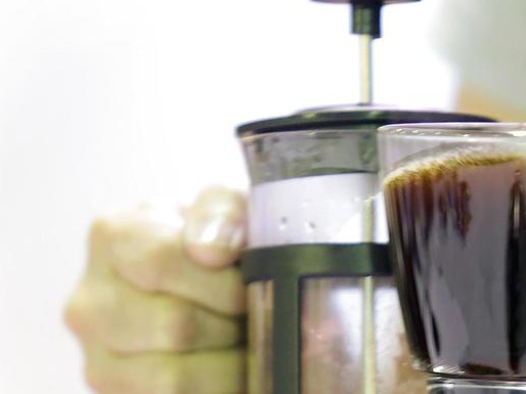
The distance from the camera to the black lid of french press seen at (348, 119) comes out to 78.9 centimetres.
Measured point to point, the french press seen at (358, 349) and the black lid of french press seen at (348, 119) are 8.0 centimetres apart.
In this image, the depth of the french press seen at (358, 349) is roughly 80.9 centimetres.
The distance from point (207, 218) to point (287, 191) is 8.7 centimetres.
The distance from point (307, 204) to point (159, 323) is 13.2 centimetres.
